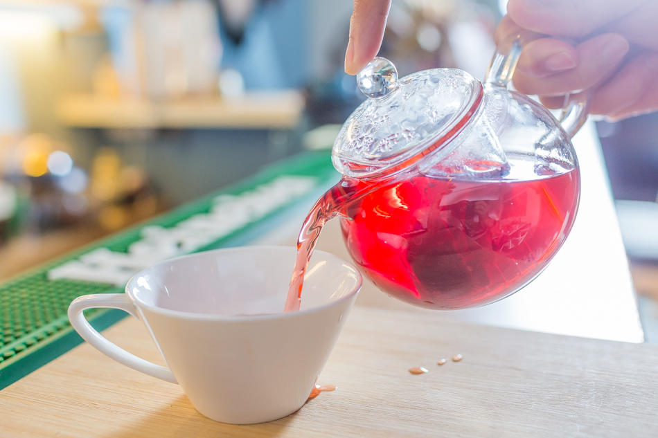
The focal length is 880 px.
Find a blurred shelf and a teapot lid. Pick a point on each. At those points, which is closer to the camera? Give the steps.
Blurred shelf: pixel (185, 113), depth ≈ 177.6 cm
Teapot lid: pixel (402, 118), depth ≈ 36.7 cm
Compare the depths: 36.7 < 177.6
Closer: teapot lid
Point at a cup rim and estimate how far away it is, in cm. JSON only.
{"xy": [241, 317], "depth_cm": 33.7}
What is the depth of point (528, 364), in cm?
41.8
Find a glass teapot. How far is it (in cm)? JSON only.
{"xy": [451, 183], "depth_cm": 36.8}
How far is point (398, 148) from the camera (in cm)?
35.4
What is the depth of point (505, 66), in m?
0.442
